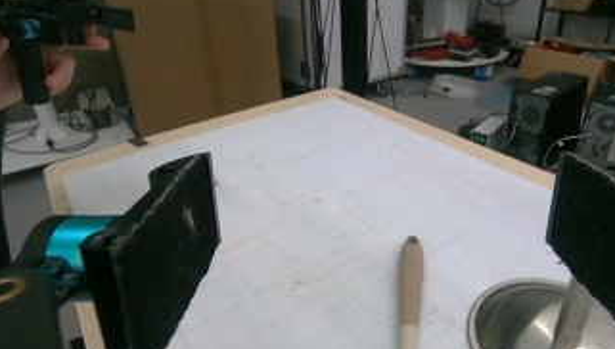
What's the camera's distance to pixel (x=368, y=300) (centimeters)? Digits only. 38.4
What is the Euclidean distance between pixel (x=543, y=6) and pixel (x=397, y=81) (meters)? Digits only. 1.173
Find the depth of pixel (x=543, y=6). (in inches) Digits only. 110.7
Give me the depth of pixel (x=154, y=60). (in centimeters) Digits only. 194.1
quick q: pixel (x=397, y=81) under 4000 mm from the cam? yes
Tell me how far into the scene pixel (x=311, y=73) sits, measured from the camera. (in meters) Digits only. 2.294
